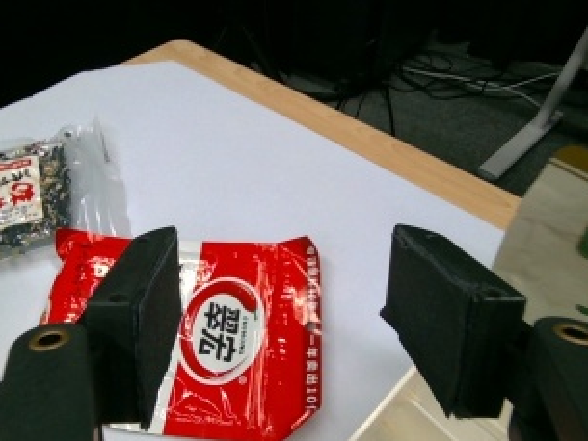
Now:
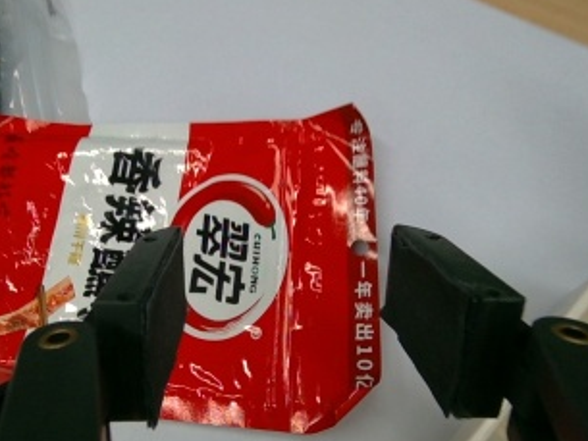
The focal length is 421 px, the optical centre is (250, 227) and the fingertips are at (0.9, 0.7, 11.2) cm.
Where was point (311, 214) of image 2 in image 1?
[280, 304]
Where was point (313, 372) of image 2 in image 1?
[277, 404]
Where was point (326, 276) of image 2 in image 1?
[288, 344]
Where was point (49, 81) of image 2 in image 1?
[105, 208]
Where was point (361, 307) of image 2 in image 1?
[310, 363]
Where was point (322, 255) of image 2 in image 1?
[286, 330]
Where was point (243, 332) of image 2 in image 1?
[234, 379]
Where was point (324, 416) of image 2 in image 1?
[284, 431]
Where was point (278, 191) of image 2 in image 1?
[259, 289]
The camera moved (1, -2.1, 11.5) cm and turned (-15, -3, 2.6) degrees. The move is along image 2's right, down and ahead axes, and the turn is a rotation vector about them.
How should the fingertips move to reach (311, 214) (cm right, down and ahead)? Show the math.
In image 1: (280, 304)
Lens distortion: small
With the camera's turn undone = (280, 304) rotated by (15, 3, -2.6) degrees = (303, 191)
Parallax in y = 191 - 214 = -23 px
Pixels from centre = 191 - 227 = -36 px
Depth = (focal length * move down - pixels from centre * move ahead) / parallax = (421 * (-2.1) - (-36) * 11.5) / (-23) = (-884.1 - (-414)) / (-23) = -470.1 / (-23) = 20.4 cm
Right of the camera = (x - centre x) * depth / focal length = (311 - 250) * 20.4 / 421 = 3.0 cm
Down from the camera = (y - centre y) * depth / focal length = (214 - 227) * 20.4 / 421 = -0.6 cm
From the fingertips = (right, down, depth) - fingertips = (3.0, -0.6, 20.4) - (0.9, 0.7, 11.2) = (2.1, -1.3, 9.2) cm
Between the fingers? no
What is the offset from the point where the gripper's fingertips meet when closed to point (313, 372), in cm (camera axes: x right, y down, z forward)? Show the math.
In image 1: (277, 404)
Lens distortion: small
With the camera's turn undone = (277, 404) rotated by (15, 3, -2.6) degrees = (302, 283)
Parallax in y = 283 - 372 = -89 px
Pixels from centre = 283 - 227 = 56 px
Depth = (focal length * move down - pixels from centre * move ahead) / parallax = (421 * (-2.1) - 56 * 11.5) / (-89) = (-884.1 - 644) / (-89) = -1528.1 / (-89) = 17.2 cm
Right of the camera = (x - centre x) * depth / focal length = (313 - 250) * 17.2 / 421 = 2.6 cm
Down from the camera = (y - centre y) * depth / focal length = (372 - 227) * 17.2 / 421 = 5.9 cm
From the fingertips = (right, down, depth) - fingertips = (2.6, 5.9, 17.2) - (0.9, 0.7, 11.2) = (1.7, 5.2, 6.0) cm
Between the fingers? no
